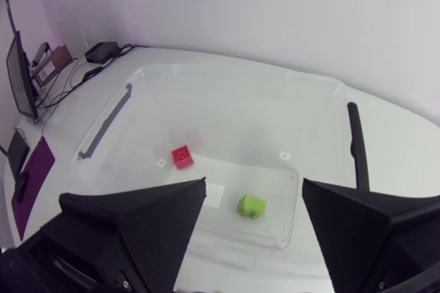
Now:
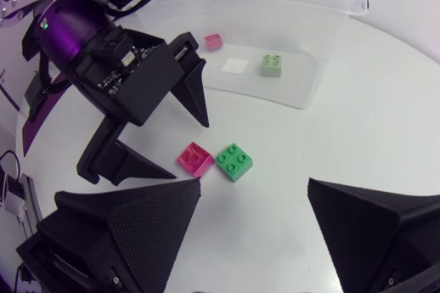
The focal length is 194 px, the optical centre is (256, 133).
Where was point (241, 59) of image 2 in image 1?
[216, 184]
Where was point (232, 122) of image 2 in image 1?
[216, 268]
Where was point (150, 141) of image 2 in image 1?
hidden
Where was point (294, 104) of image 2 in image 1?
[275, 244]
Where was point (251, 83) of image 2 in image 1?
[230, 220]
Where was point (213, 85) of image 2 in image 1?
hidden
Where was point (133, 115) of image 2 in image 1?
moved
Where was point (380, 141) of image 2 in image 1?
hidden
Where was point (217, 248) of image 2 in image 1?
out of view
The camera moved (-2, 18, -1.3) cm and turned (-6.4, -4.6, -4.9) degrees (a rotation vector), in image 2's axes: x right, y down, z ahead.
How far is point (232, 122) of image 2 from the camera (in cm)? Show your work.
Same point in image 1: (216, 268)
Lens distortion: too large to triangulate
Depth by eye ≈ 26.6 cm
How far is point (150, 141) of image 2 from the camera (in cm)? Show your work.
Same point in image 1: hidden, so can't triangulate
Depth by eye ≈ 25.5 cm
